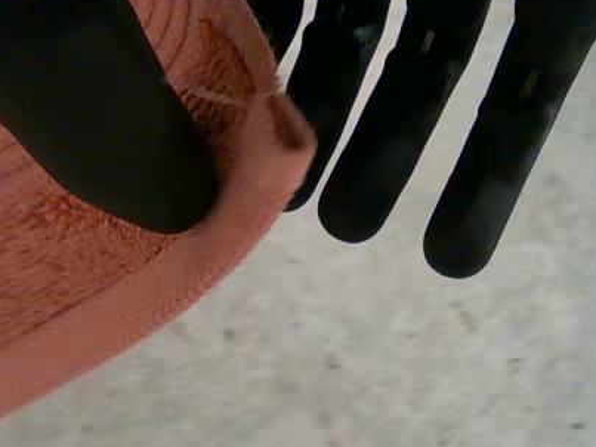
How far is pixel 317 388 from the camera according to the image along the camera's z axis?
563mm

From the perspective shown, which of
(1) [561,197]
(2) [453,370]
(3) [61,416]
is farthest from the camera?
(1) [561,197]

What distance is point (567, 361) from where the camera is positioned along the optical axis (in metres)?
0.67

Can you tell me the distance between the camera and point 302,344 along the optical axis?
22.64 inches

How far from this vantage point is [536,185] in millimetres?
753

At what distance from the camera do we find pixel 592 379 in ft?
2.21

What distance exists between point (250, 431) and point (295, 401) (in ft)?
0.17

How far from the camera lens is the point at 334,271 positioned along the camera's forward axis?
617mm

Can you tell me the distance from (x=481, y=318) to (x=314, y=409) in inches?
8.91

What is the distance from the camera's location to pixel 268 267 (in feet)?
1.95

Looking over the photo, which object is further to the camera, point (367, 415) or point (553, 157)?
point (553, 157)

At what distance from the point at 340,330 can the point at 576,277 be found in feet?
1.07

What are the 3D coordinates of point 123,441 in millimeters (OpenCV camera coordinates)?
(-151, 188, 487)

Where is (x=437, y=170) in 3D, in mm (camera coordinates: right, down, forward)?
(167, -63, 715)

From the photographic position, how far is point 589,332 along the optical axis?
0.70m

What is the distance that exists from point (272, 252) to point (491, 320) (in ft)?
0.86

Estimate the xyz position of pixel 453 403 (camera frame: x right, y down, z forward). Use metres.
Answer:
(0.162, 0.188, 0.605)

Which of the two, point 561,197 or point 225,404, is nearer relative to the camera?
point 225,404

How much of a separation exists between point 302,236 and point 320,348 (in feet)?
0.39

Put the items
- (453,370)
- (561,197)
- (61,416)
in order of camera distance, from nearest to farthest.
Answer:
(61,416) < (453,370) < (561,197)

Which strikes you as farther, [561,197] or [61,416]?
[561,197]

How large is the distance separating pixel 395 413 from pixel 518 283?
228mm

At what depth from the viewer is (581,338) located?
0.69 m
